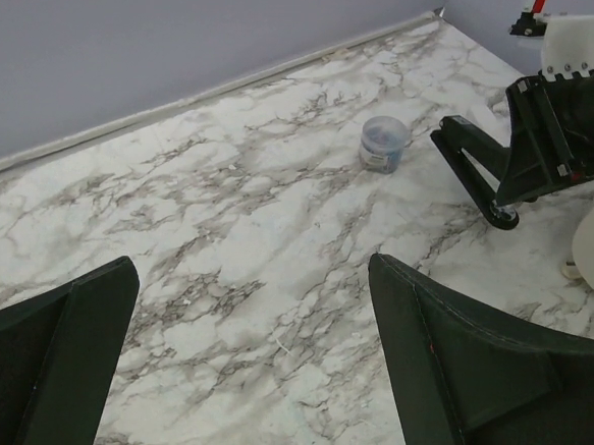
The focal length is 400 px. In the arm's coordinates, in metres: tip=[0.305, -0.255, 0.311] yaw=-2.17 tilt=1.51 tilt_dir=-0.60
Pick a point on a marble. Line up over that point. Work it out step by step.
Marble: pixel (249, 216)
Where the gripper would land: (272, 413)
Gap right in the picture ~ -0.027 m
Gap up in the picture ~ 0.235 m
Picture right, in the arm's axes = (cos(yaw), sin(yaw)) = (cos(-2.17), sin(-2.17)) = (-0.564, -0.826)
Picture up, in the arm's axes = (-sin(yaw), cos(yaw)) = (0.826, -0.564)
Move = gap right * picture right + gap up * picture up = -0.027 * (-0.564, -0.826) + 0.235 * (0.826, -0.564) = (0.209, -0.110) m
New position = tip + move = (0.305, -0.255) + (0.209, -0.110) = (0.514, -0.365) m
Distance to move = sqrt(0.209**2 + (-0.110)**2) = 0.236 m
Lined up before moving (within 0.02 m)? 0.236 >= 0.02, so no
